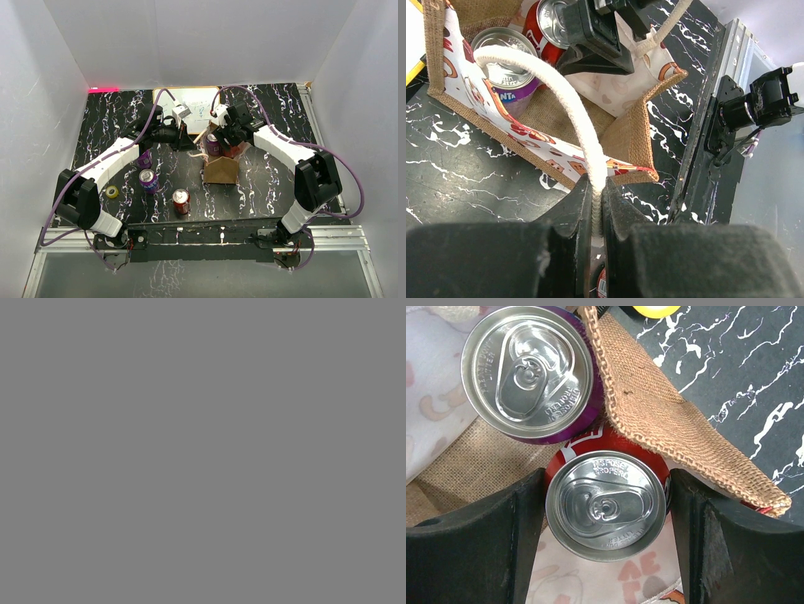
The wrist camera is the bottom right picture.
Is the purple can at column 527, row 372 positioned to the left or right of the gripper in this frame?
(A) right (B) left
(B)
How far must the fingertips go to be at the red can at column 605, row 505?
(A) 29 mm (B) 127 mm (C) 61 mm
(A)
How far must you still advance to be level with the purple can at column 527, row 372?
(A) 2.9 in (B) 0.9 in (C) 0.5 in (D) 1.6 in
(C)
